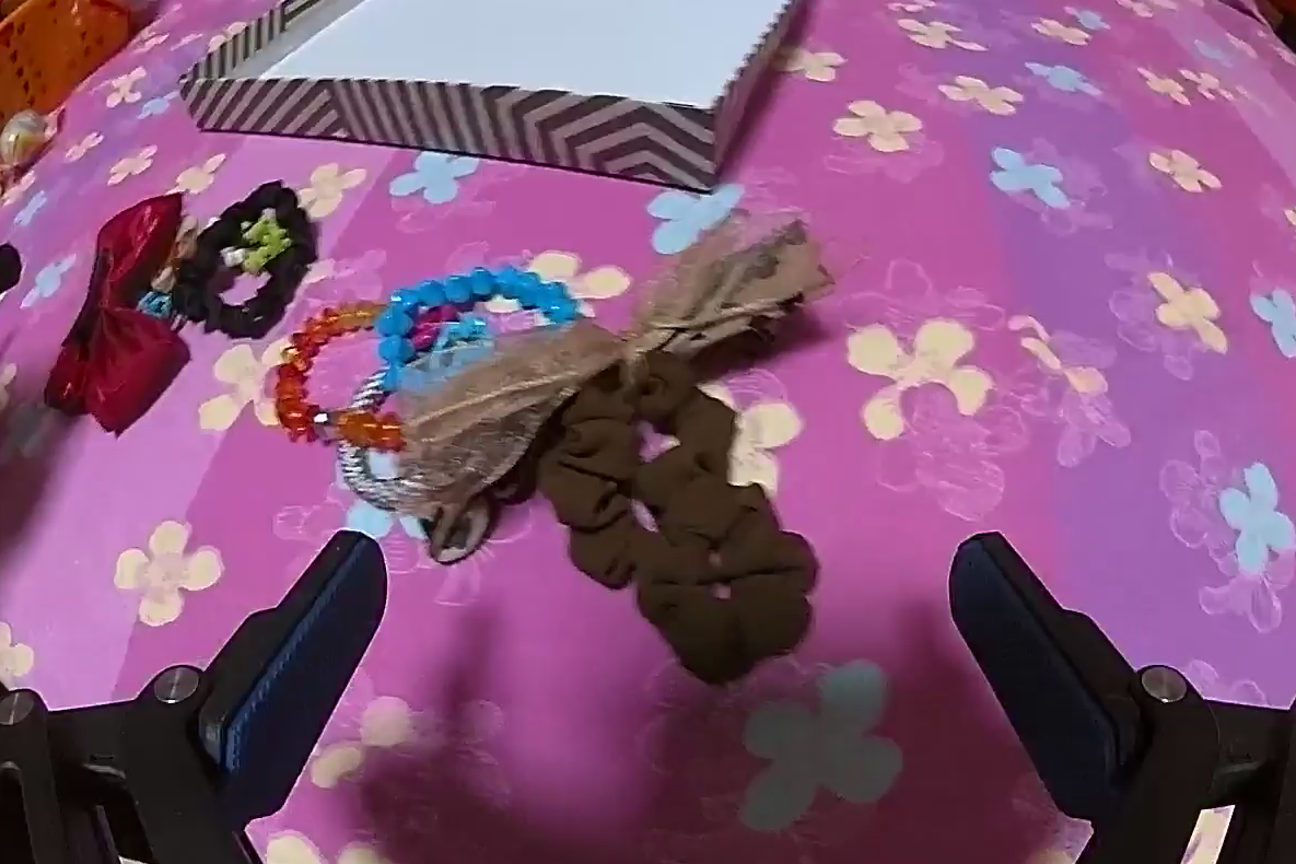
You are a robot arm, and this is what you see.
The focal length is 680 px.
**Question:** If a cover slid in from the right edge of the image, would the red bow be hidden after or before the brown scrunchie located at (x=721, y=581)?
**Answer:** After

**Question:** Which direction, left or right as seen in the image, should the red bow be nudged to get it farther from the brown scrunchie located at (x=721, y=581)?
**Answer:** Left

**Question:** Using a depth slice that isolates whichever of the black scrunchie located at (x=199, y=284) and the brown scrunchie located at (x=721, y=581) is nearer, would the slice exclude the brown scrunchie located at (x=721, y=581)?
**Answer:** No

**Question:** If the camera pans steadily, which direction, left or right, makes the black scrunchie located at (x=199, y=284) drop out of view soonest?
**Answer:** Right

